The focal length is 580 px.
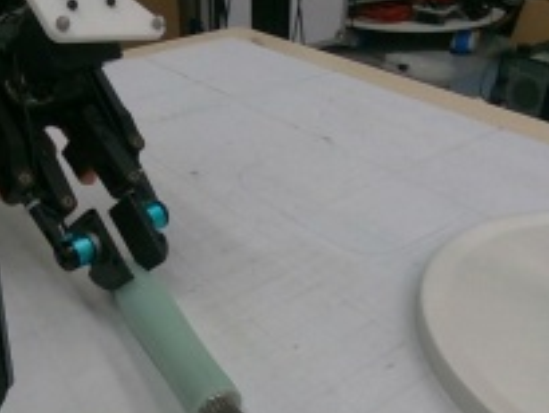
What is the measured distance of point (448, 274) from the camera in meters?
0.310

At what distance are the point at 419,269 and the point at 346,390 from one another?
0.103 m

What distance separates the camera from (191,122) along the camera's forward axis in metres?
0.520

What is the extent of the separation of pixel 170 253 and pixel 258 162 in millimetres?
132

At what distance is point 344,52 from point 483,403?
2.833 meters

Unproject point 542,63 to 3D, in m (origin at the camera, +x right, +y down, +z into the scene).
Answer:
(0.702, -0.375, 1.641)

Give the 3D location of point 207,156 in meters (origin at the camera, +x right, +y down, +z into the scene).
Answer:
(-0.053, -0.038, 0.459)

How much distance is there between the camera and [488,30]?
123.23 inches

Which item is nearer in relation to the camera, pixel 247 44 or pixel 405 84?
pixel 405 84

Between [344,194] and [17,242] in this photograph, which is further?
[344,194]

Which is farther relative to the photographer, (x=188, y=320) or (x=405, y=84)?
(x=405, y=84)

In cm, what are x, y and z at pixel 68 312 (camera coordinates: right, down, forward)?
(-10.9, 5.6, 29.5)

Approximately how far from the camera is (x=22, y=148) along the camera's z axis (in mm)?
262

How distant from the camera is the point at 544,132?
50.5 cm

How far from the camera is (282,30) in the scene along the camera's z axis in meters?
1.630

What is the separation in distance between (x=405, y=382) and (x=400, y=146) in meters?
0.252

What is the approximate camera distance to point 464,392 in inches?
9.59

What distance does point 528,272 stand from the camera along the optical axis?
1.032 feet

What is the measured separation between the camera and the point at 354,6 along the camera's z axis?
3.014 metres

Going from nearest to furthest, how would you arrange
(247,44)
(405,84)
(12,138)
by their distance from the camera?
(12,138), (405,84), (247,44)

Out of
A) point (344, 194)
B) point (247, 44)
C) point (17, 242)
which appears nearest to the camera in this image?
point (17, 242)

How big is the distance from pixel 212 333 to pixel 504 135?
32.4cm

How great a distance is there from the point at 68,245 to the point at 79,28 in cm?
9.7
